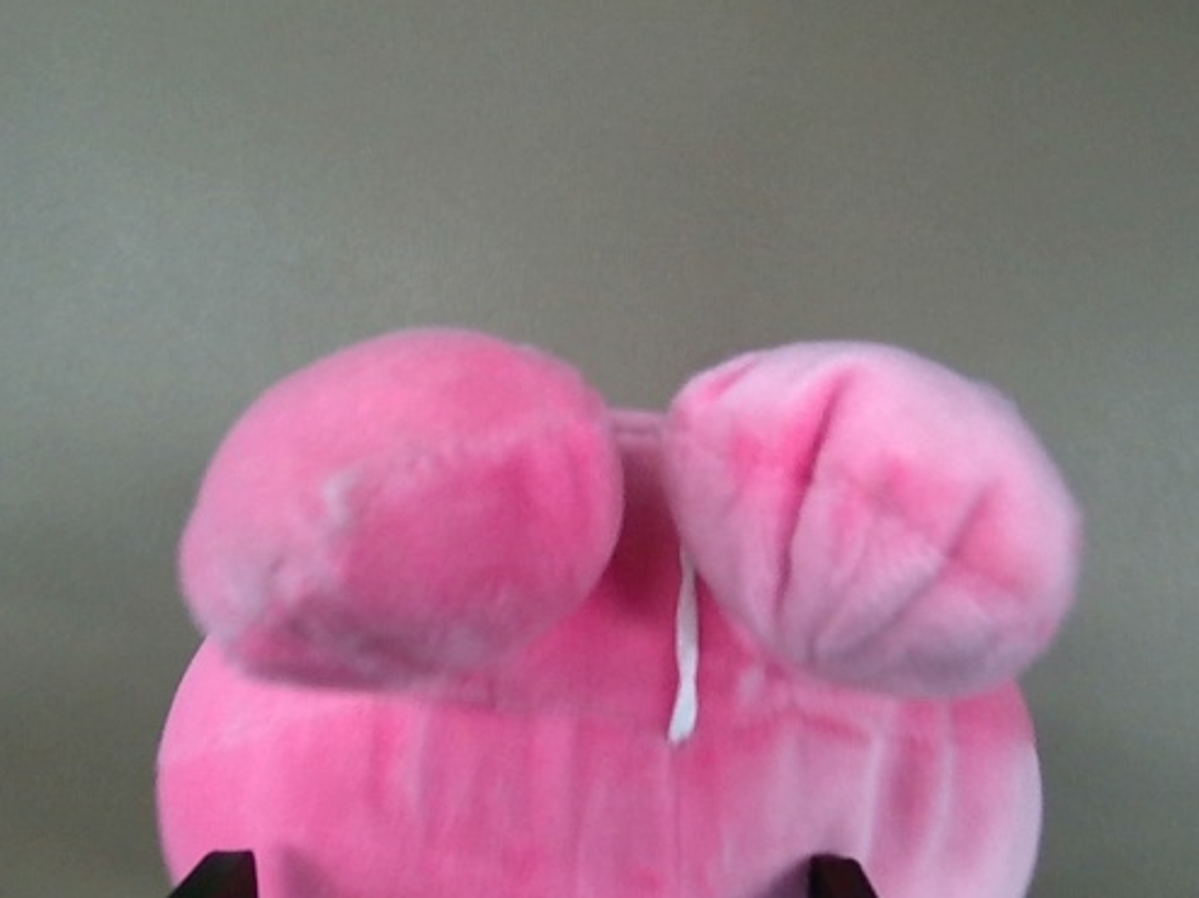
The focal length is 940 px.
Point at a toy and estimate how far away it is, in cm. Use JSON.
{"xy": [554, 671], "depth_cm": 14.2}
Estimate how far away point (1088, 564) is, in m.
0.269
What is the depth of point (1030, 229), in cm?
26.7
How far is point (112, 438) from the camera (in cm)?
27.0
